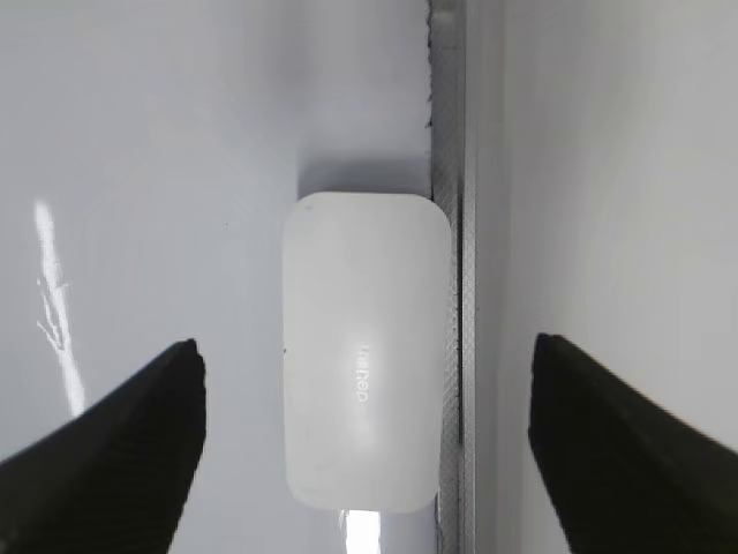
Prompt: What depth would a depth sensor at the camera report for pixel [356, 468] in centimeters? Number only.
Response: 23.4

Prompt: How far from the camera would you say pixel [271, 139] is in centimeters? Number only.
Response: 22.7

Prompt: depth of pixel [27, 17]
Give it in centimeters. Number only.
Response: 22.0

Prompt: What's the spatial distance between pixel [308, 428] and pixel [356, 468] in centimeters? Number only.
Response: 2.6

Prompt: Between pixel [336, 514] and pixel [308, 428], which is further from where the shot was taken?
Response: pixel [336, 514]

